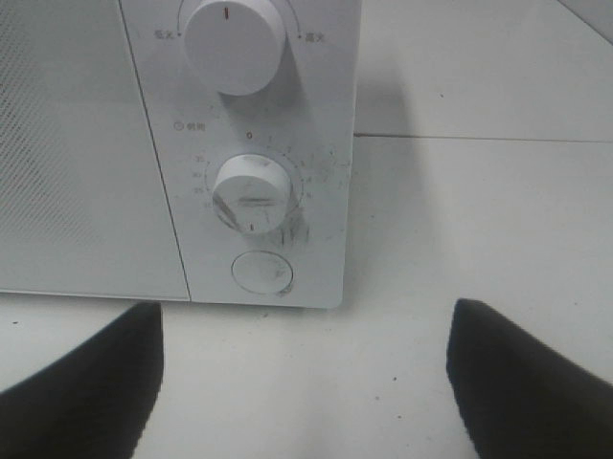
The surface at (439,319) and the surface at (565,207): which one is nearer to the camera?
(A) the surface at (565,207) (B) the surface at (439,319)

(B)

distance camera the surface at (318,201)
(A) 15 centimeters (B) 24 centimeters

(B)

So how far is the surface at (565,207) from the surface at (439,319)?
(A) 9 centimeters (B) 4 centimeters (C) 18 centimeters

(C)

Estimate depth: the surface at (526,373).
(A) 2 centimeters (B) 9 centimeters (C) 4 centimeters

(B)

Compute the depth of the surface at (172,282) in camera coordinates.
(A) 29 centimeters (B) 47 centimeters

(A)

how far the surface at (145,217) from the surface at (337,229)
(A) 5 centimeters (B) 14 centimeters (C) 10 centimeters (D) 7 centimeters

(C)

